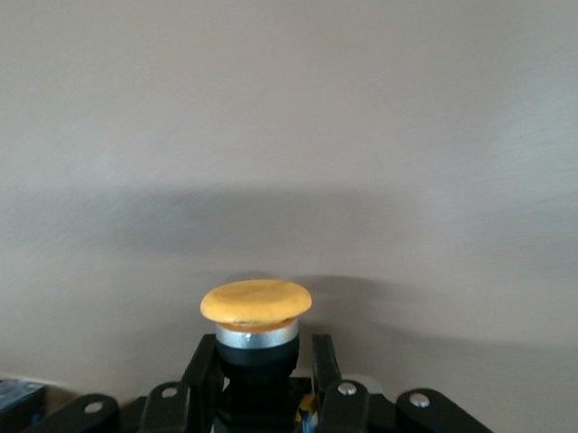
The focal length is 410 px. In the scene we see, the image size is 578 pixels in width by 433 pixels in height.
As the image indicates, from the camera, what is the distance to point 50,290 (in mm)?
215

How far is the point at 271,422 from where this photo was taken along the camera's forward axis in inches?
5.10

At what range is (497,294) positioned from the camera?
16.8 centimetres

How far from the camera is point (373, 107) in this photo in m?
0.18

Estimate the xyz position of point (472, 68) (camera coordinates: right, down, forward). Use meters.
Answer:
(0.077, -0.062, 0.167)

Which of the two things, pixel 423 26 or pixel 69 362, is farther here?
pixel 69 362

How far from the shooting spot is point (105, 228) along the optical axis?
20.7cm

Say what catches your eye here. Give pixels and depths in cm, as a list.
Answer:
- yellow button (257,303): 13.6 cm

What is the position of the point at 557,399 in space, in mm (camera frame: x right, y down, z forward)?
(108, 74, 164)

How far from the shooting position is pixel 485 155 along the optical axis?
16.7 centimetres

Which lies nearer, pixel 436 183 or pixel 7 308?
pixel 436 183

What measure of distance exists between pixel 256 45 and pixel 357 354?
14.7 cm

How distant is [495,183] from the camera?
0.17 m

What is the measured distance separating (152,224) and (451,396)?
156 mm

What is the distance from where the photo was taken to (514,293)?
0.17 meters

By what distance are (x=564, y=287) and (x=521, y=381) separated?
0.04 meters

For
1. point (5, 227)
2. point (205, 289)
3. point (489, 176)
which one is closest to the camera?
point (489, 176)

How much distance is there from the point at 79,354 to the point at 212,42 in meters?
0.17
